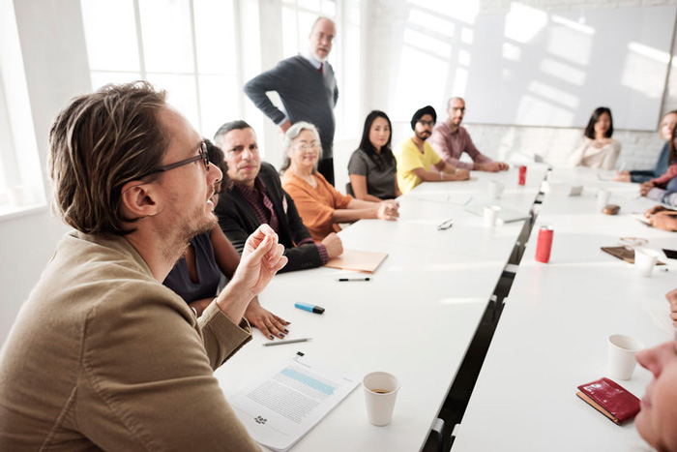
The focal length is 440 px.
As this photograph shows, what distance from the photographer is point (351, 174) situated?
11.1ft

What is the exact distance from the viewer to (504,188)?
329cm

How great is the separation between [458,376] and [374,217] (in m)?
0.99

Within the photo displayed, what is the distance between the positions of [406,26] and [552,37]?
184 centimetres

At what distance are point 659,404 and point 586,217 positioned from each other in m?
2.16

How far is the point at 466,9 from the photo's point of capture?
564 centimetres

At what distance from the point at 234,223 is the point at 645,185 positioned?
2999 millimetres

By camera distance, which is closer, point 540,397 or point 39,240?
point 540,397

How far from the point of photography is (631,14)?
493 centimetres

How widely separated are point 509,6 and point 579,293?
16.4 feet

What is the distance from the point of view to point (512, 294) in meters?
1.58

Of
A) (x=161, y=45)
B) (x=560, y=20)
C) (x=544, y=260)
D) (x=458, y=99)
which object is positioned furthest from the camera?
(x=560, y=20)

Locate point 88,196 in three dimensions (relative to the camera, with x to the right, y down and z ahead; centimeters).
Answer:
(-43, -5, 76)

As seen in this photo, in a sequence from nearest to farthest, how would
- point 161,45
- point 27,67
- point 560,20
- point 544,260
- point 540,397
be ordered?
point 540,397
point 544,260
point 27,67
point 161,45
point 560,20

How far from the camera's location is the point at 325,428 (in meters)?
0.94

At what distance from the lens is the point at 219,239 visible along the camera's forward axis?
68.4 inches

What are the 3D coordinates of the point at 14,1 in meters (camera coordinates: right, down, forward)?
(-1.58, -1.09, 2.16)

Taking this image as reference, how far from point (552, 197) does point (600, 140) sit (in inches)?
77.6

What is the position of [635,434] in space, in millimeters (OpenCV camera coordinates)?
(616, 431, 919)

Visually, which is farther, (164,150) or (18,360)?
(164,150)

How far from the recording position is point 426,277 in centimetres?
172

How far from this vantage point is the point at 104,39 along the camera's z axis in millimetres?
2842

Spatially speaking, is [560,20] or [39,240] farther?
[560,20]
